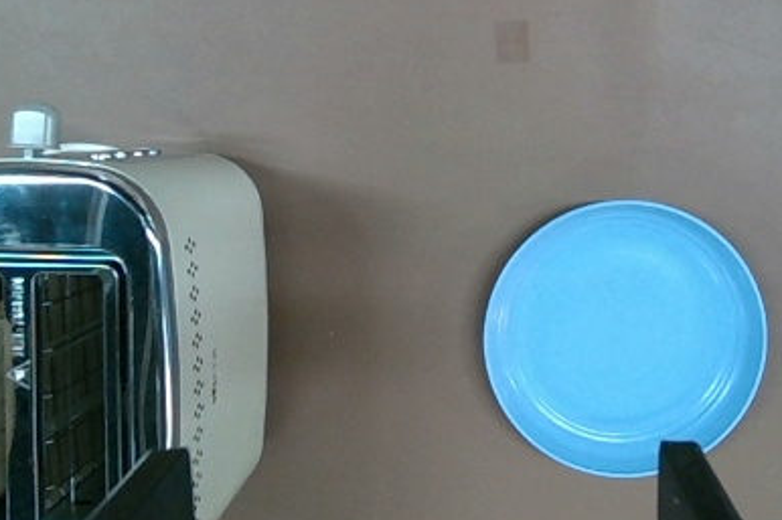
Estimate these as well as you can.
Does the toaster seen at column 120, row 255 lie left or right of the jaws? left
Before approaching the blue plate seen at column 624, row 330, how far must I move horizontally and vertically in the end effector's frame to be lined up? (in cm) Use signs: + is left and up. -11.4, -9.5
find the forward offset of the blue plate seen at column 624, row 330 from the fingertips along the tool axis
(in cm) 39.8
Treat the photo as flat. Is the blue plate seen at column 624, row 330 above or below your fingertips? above
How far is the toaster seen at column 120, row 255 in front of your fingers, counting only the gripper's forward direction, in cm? 23.0
